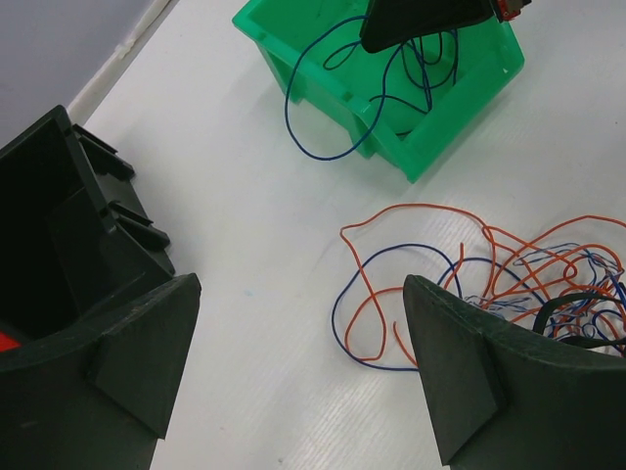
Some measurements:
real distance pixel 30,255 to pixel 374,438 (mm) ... 333
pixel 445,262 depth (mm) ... 278
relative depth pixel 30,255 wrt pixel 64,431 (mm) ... 273
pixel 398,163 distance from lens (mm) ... 265
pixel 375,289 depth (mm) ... 287
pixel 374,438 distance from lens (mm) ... 260
